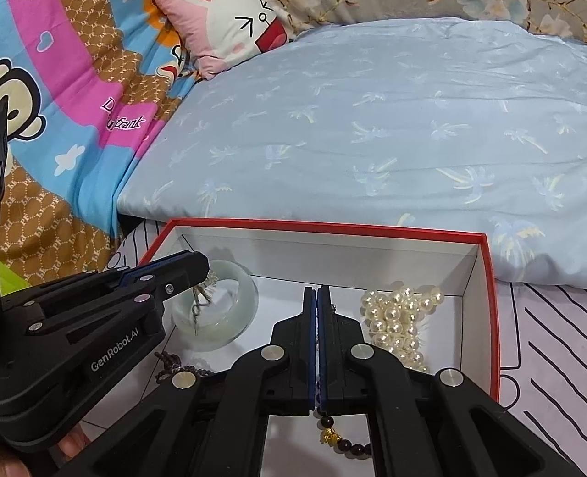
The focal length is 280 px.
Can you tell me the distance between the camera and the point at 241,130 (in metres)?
0.351

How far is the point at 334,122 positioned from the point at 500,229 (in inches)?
8.67

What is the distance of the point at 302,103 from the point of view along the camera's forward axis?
0.362 metres

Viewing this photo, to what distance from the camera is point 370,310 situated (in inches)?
6.53

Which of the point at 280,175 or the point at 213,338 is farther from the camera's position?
the point at 280,175

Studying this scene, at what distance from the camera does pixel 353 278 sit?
0.630 feet

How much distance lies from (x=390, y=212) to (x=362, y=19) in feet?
2.715

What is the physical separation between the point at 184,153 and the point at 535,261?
1.315 ft

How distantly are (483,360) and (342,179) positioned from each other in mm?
180

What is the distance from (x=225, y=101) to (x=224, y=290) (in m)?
0.373

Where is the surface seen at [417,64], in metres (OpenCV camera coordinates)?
(0.214, -0.307, 0.398)

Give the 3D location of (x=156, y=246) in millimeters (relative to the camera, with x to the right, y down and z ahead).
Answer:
(-110, 7, 209)

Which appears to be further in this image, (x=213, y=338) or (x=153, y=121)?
(x=153, y=121)

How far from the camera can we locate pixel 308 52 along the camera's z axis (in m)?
0.574

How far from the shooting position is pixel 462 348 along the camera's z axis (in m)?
0.146

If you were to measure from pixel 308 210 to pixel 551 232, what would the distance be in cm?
19.0

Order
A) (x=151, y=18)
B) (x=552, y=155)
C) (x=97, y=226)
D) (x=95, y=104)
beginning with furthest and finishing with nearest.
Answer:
1. (x=151, y=18)
2. (x=95, y=104)
3. (x=97, y=226)
4. (x=552, y=155)

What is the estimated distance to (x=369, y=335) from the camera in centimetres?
17.0

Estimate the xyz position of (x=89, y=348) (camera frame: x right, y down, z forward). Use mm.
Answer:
(-60, 32, 63)

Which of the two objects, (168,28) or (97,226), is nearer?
(97,226)

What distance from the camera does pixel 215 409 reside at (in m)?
0.067

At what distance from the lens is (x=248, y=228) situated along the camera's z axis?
19.4 cm

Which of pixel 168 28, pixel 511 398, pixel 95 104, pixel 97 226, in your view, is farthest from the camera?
pixel 168 28
